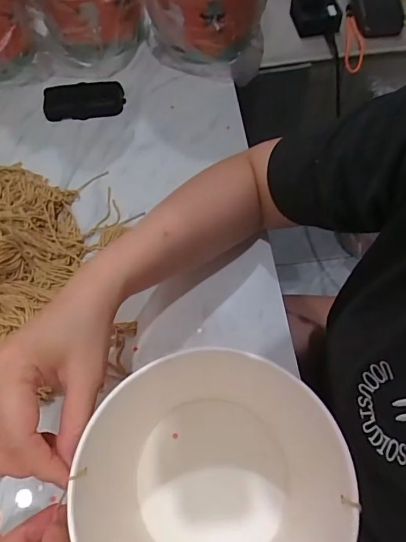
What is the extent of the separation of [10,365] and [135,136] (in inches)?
14.88

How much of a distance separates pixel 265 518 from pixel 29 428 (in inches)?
8.52

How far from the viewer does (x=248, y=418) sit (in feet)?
1.265

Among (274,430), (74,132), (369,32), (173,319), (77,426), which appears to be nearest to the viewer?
(77,426)

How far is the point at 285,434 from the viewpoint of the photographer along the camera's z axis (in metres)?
0.375

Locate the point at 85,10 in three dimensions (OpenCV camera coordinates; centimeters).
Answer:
(-14.9, -32.9, 52.8)

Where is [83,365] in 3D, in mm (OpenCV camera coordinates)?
(-78, 61, 277)

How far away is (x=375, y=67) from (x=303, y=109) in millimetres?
135

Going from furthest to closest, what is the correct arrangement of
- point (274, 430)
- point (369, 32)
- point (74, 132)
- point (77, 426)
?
point (369, 32), point (74, 132), point (274, 430), point (77, 426)

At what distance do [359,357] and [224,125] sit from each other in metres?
0.352

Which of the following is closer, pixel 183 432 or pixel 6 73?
pixel 183 432

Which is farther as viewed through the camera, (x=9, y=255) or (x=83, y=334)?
(x=9, y=255)

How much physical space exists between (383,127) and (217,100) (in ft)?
1.027

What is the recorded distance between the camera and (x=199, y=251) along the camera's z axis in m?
0.394

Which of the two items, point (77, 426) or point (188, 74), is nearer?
point (77, 426)

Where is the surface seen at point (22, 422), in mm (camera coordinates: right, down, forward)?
(-104, 86, 245)

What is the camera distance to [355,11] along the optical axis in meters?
0.737

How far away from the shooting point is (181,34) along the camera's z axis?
0.549 m

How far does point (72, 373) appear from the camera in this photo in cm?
27.4

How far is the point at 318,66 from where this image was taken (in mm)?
712

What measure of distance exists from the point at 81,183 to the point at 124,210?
0.072 meters

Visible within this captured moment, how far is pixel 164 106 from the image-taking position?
57.4 cm

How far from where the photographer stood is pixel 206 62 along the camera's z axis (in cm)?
57.9
